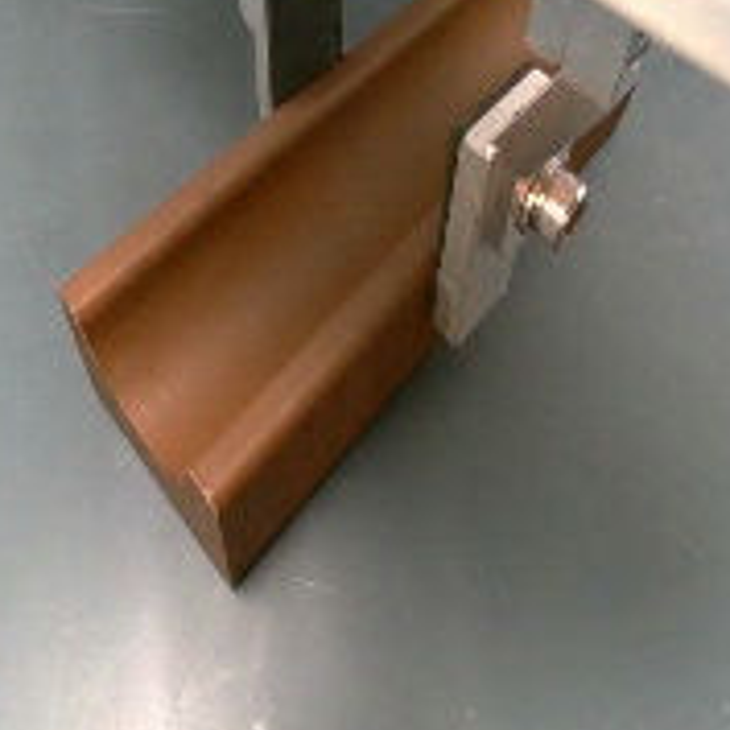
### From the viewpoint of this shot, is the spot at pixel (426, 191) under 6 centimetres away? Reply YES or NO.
NO

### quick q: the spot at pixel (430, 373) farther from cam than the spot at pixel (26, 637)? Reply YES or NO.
YES

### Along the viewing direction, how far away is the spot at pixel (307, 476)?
13.1 centimetres

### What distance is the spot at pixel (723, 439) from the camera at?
15.1 centimetres

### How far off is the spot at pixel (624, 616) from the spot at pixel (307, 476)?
6.7 centimetres

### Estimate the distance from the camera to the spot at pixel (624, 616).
13.2 centimetres

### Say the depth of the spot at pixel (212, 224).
13.5 centimetres

